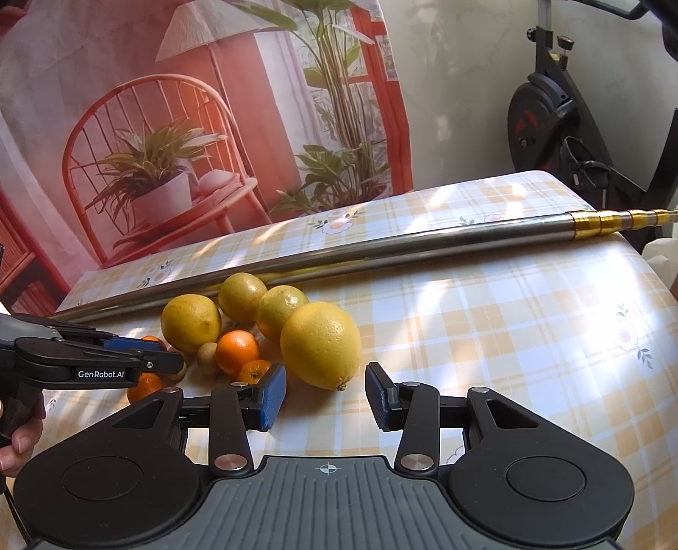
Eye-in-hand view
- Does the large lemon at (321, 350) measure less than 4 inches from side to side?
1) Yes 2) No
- 1
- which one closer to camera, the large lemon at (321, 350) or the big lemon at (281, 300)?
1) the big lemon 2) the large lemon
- 2
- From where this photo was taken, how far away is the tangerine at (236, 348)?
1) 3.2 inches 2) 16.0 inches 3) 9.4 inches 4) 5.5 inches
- 3
